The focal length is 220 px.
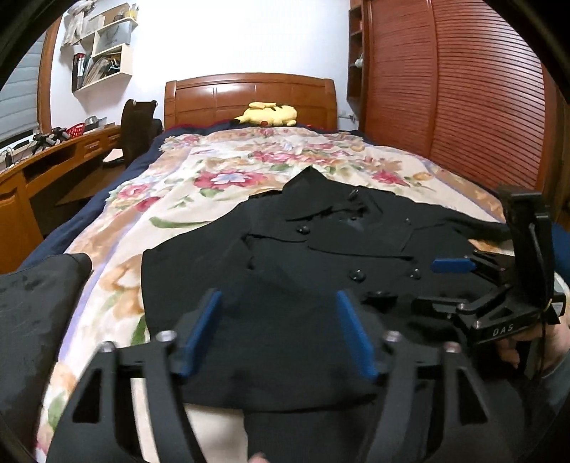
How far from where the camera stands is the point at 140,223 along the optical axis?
0.343 m

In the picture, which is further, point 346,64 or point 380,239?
point 346,64

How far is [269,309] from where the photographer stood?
200 millimetres

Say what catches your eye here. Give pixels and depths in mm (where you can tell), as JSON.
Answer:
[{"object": "dark cloth", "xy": [32, 306]}, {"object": "chair", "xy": [137, 125], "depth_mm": 822}, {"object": "floral bedspread", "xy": [221, 178], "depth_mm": 538}, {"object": "black double-breasted coat", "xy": [321, 256], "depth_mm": 267}, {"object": "wooden headboard", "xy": [249, 96], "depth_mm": 1320}, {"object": "slatted wooden wardrobe", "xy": [445, 89]}]

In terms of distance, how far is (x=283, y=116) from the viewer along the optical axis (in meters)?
1.291

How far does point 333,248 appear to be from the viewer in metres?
0.278

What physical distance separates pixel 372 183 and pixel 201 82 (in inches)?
55.94

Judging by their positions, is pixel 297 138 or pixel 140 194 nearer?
pixel 140 194

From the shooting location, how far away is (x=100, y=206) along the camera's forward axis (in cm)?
41.6

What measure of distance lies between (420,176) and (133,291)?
823 mm

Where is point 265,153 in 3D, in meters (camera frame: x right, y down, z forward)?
(-0.057, -0.337, 0.817)

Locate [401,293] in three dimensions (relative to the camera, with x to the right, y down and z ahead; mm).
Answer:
(135, 60, 213)

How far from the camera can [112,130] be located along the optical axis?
1043 mm

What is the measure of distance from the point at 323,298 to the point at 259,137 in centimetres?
112.5

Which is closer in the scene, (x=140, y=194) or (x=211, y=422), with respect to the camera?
(x=211, y=422)

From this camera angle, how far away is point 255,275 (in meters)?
0.232

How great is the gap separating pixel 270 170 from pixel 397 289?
50.1 centimetres

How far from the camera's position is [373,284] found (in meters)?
0.225
